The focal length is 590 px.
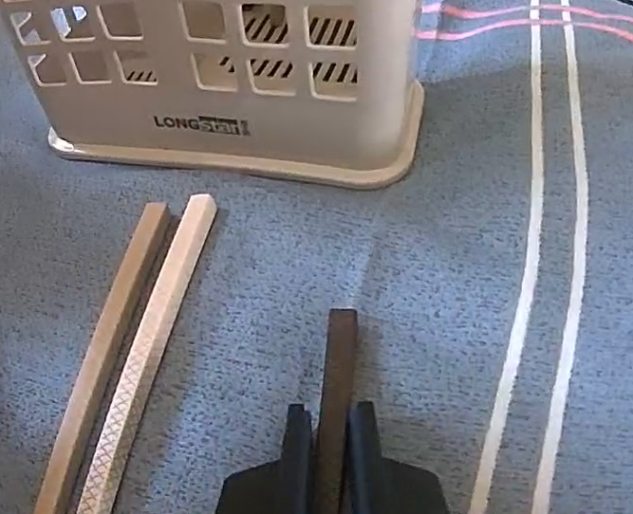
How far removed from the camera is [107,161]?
191 mm

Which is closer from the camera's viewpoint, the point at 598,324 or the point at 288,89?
the point at 598,324

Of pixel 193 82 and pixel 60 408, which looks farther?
pixel 193 82

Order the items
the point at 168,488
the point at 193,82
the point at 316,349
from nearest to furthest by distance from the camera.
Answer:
the point at 168,488
the point at 316,349
the point at 193,82

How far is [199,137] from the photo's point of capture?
0.590 ft

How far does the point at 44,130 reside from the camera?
0.205 m

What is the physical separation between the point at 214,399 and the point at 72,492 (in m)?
0.040

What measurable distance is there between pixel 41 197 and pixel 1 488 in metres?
0.100

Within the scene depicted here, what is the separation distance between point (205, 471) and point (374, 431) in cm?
3.9

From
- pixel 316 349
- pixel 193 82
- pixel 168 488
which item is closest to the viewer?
pixel 168 488

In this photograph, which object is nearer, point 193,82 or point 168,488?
point 168,488

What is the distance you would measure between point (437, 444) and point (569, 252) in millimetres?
64

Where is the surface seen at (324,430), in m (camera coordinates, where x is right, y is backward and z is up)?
(0.002, -0.122, -0.037)

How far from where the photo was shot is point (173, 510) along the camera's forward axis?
11.4cm

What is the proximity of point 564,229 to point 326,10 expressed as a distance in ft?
0.283

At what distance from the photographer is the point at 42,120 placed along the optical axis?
0.685 ft

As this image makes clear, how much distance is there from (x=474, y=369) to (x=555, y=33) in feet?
0.480

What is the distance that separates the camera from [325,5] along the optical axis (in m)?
0.134

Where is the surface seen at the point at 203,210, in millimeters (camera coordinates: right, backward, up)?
(-32, -165, 13)

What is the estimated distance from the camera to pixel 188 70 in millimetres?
159

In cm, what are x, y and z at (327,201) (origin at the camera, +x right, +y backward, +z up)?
(0.3, -16.8, 1.6)

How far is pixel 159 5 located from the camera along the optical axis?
0.143 meters

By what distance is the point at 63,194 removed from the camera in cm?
18.1
